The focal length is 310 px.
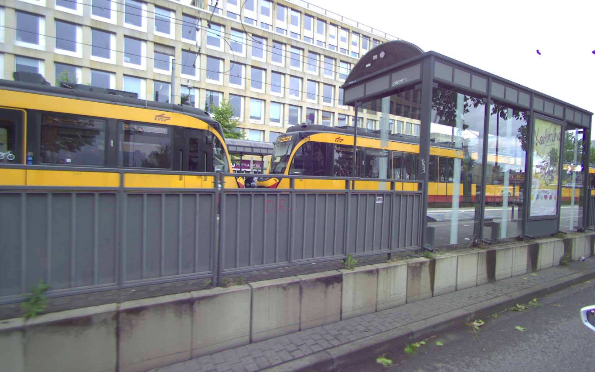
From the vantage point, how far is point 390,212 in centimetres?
372

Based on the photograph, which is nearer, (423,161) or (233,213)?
(233,213)

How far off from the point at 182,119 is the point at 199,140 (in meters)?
0.81

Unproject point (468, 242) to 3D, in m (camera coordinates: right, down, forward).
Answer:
(2.67, 0.83, 4.82)

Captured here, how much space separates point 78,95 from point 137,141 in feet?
5.95

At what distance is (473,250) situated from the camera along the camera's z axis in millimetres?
4472

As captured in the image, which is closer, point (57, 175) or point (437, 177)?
point (57, 175)

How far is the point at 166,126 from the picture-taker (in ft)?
31.4

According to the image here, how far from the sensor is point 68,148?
27.6 ft

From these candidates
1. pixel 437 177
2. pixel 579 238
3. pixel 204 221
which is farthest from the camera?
pixel 437 177

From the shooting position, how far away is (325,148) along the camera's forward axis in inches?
508

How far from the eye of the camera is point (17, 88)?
25.6ft

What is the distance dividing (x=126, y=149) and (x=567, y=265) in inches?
507

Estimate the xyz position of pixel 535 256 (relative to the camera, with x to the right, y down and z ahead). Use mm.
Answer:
(4265, 1193, 5516)

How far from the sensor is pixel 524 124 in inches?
214

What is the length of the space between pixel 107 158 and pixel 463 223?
31.3ft

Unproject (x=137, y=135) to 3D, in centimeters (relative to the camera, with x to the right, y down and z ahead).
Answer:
(-602, -189, 1130)

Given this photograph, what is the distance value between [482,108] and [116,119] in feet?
30.3

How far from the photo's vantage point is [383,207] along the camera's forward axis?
3659 millimetres

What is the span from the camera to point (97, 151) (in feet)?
35.4

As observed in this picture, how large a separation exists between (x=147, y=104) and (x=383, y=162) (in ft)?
25.2

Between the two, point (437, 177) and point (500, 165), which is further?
point (437, 177)

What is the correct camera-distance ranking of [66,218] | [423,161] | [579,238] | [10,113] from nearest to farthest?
1. [66,218]
2. [423,161]
3. [579,238]
4. [10,113]
